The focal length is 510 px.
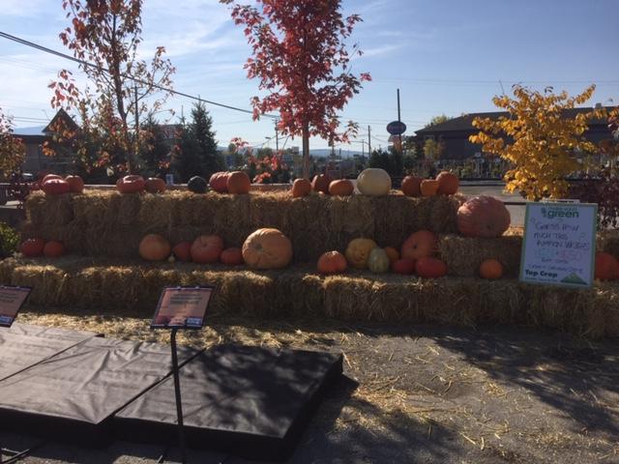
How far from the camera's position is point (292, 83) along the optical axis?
783cm

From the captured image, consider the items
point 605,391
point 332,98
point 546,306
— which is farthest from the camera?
point 332,98

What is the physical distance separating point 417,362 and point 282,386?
1431 mm

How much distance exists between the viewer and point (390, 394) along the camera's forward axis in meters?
3.81

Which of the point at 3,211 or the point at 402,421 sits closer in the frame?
the point at 402,421

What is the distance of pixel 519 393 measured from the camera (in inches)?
148

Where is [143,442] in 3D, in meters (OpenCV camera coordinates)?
(-1.05, 1.33, 3.21)

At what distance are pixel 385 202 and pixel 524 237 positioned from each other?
177 cm

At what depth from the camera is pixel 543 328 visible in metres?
5.12

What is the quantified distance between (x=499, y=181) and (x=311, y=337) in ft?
90.8

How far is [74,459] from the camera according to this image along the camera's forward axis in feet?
10.1

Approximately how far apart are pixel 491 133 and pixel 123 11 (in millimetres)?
6417

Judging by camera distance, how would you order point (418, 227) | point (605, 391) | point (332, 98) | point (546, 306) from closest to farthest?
point (605, 391) < point (546, 306) < point (418, 227) < point (332, 98)

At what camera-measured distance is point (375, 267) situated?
609cm

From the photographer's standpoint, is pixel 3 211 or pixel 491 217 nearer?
pixel 491 217

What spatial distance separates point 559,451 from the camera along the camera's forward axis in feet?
9.77

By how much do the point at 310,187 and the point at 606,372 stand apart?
4.15 meters

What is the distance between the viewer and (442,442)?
3.12 metres

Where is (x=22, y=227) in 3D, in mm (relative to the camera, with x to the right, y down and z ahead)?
(-4374, -66, 7738)

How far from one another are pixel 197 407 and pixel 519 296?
3453 millimetres

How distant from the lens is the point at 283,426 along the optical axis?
2.99 metres

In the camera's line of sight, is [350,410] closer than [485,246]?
Yes

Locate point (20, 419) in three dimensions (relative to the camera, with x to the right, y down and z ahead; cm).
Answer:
(-187, 122, 329)
